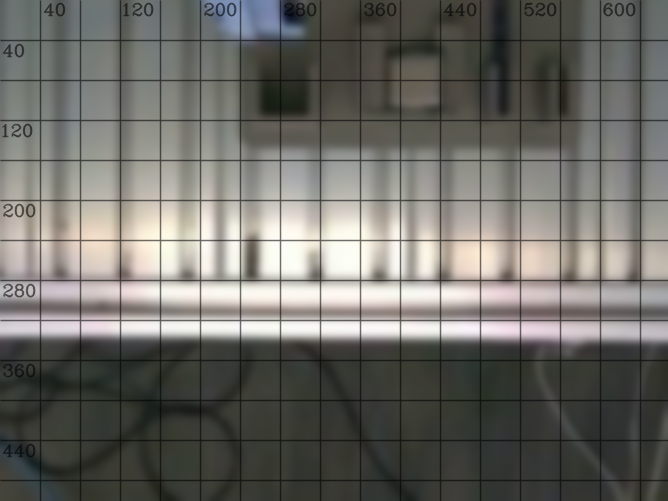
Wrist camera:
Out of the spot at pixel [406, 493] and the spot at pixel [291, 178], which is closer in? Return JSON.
{"result": "spot at pixel [291, 178]"}
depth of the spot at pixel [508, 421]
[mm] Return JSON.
{"result_mm": 1435}
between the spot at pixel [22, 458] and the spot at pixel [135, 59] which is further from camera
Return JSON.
{"result": "spot at pixel [22, 458]"}
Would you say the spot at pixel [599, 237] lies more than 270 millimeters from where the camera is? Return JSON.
{"result": true}
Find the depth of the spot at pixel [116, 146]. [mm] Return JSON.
{"result_mm": 528}
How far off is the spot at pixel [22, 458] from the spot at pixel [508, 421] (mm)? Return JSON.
{"result_mm": 787}
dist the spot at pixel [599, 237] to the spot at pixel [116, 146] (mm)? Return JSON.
{"result_mm": 309}
